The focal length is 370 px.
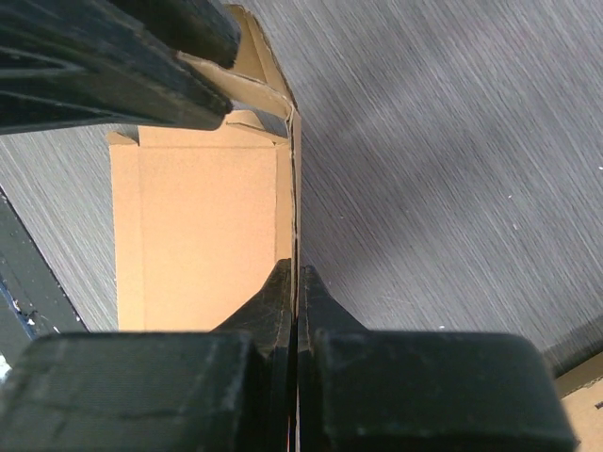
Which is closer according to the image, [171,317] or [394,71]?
[394,71]

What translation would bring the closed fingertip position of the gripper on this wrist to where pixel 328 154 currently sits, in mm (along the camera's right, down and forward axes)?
(22, -72, 132)

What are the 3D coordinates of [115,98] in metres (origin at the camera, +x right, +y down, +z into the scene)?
(-0.044, -0.030, 0.086)

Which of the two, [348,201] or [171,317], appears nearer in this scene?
[348,201]

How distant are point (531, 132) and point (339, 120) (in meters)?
0.132

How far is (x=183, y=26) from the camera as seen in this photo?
89 mm

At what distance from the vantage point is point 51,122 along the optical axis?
0.296ft

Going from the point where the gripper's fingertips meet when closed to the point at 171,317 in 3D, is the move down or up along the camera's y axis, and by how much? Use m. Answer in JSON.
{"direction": "down", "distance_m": 0.065}

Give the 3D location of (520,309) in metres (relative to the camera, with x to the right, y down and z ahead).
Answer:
(0.158, 0.061, 0.266)

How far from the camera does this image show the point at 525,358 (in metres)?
0.033

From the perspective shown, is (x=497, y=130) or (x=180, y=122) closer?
(x=180, y=122)

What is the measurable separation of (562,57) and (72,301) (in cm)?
44.9

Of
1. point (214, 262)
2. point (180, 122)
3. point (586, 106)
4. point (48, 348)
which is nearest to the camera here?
point (48, 348)

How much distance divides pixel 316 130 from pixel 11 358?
38.5 cm

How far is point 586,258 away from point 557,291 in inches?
1.16

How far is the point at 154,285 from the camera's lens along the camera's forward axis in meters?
0.330

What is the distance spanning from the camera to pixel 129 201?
322mm

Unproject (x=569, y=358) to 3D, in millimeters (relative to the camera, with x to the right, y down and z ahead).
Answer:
(192, 96, 263)

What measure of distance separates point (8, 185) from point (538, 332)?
47.8cm

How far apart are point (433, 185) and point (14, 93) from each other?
0.244m

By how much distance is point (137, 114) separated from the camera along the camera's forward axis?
3.76 inches

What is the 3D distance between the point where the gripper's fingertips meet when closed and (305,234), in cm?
14.5

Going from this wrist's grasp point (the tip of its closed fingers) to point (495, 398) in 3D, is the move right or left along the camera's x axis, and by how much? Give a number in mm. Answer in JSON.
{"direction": "right", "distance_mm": 19}

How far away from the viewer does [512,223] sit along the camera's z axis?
26.0 cm

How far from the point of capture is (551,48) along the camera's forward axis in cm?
24.0

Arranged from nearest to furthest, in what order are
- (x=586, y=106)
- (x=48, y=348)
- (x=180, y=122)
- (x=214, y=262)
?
(x=48, y=348)
(x=180, y=122)
(x=586, y=106)
(x=214, y=262)

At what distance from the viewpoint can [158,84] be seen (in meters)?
0.080
